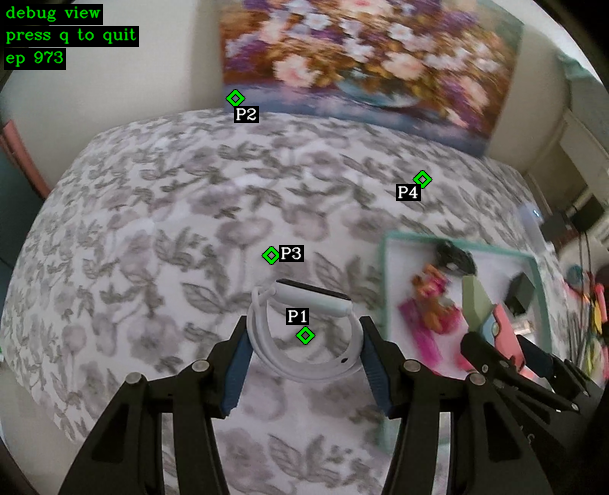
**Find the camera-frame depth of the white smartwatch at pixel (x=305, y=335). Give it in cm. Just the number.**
22.2

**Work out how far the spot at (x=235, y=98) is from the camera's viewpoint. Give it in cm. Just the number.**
38.5

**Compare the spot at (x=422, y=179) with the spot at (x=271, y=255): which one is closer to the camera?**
spot at (x=271, y=255)

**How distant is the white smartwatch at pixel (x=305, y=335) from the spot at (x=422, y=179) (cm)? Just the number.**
30.4

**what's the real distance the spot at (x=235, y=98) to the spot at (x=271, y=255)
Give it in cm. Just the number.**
37.0

